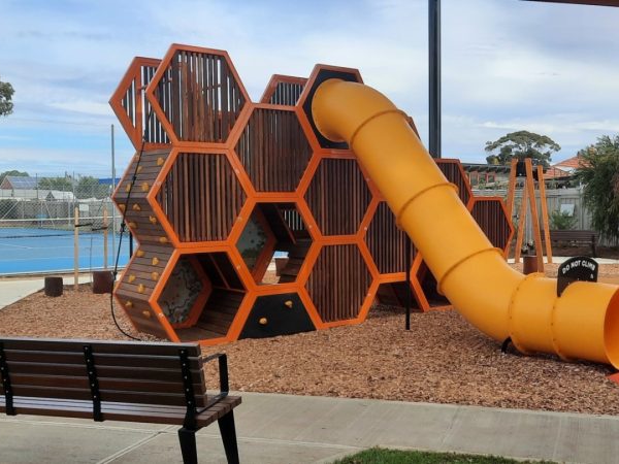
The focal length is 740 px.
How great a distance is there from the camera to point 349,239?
9.33m

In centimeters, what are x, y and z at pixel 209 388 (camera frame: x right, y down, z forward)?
(-85, 135, 645)

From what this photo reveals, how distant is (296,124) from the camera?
8993mm

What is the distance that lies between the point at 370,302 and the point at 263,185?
2.17 m

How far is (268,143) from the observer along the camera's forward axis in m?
8.74

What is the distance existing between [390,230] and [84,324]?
4190 mm

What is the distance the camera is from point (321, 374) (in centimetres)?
668

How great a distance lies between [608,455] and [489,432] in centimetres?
78

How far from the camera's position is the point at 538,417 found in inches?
200

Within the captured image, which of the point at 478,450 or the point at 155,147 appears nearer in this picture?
the point at 478,450

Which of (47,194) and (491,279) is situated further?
(47,194)

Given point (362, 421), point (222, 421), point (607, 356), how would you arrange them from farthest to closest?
point (607, 356)
point (362, 421)
point (222, 421)

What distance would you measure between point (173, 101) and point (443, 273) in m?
3.44

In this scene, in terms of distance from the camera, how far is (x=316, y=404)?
18.5 feet

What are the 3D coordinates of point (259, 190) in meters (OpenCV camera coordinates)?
(-0.58, -0.49, 8.67)

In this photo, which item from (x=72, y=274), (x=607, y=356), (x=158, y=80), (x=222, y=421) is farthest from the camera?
(x=72, y=274)

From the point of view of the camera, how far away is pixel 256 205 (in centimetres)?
935

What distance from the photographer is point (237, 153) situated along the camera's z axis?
334 inches

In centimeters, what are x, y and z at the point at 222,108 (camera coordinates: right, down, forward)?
(-99, -140, 849)

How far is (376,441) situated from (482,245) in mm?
3484

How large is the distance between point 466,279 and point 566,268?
1.09m

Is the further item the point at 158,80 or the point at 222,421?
the point at 158,80

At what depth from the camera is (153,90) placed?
25.8 ft
